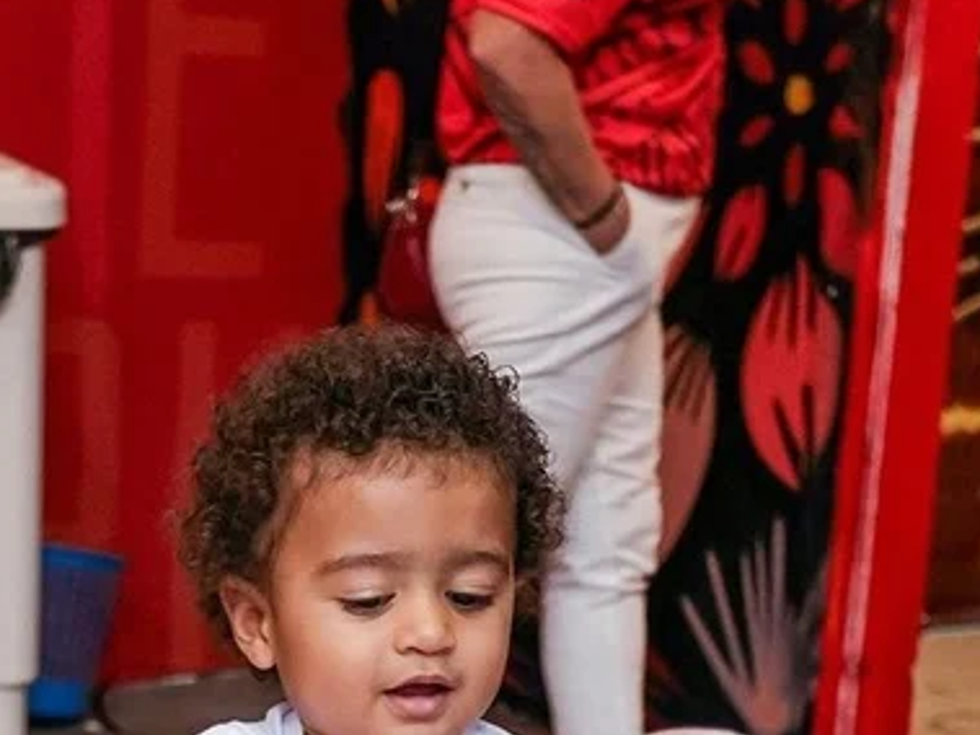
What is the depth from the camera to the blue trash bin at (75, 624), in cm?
331.8
